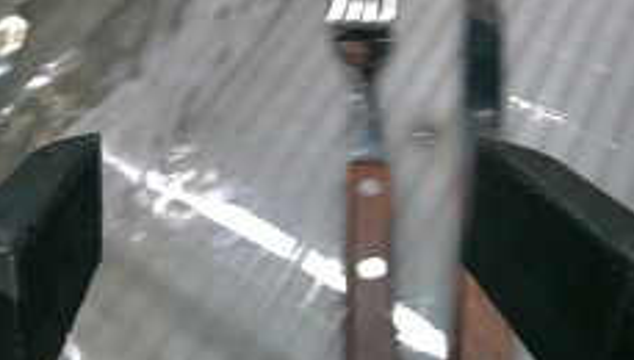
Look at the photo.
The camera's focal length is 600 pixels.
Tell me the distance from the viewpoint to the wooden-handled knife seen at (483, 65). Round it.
~23cm.
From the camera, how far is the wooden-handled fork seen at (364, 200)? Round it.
~20cm.
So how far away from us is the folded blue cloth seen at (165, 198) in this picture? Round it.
I don't see a folded blue cloth.
